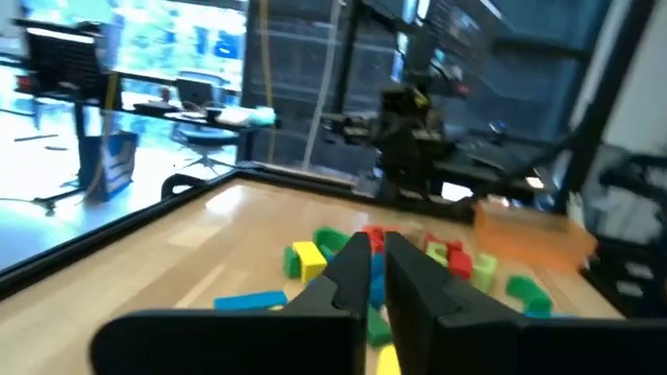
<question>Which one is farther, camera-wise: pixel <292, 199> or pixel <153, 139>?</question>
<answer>pixel <153, 139></answer>
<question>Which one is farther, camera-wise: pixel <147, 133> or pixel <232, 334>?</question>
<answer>pixel <147, 133></answer>
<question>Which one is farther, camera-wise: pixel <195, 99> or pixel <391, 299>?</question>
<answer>pixel <195, 99></answer>
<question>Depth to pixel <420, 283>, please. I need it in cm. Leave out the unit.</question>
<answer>7.1</answer>
